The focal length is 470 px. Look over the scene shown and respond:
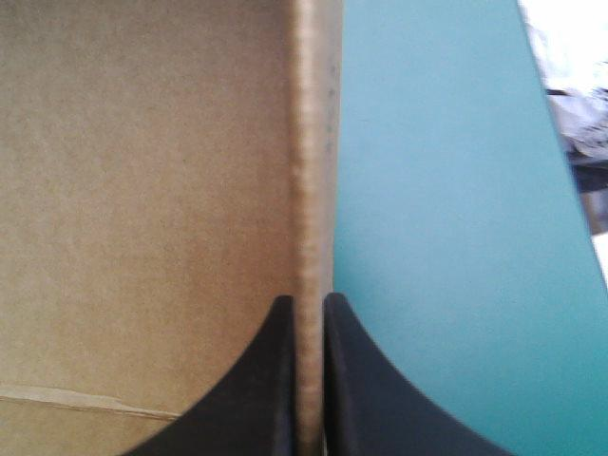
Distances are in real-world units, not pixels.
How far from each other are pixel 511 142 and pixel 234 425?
0.29m

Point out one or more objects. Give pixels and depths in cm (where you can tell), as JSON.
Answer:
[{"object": "box", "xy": [143, 190]}, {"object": "teal-green cover", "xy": [427, 238], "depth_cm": 30.2}]

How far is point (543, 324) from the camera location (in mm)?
294

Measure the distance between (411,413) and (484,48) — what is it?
0.30 meters

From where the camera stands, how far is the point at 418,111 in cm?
31.1

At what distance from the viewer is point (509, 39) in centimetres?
31.4

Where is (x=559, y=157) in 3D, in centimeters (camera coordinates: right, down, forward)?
(16.4, -3.1, 30.4)

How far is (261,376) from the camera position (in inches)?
3.20

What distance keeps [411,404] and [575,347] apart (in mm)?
273

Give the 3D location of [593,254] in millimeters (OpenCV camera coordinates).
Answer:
(182, 30, 297)

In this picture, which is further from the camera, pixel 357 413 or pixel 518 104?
pixel 518 104

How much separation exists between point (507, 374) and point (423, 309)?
6.4 centimetres

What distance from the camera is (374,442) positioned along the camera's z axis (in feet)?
0.20

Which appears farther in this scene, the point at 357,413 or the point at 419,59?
the point at 419,59

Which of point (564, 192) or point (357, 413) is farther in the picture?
point (564, 192)

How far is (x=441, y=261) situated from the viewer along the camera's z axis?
30.0 centimetres

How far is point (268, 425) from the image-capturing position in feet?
0.22

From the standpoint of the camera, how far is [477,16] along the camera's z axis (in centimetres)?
31.6
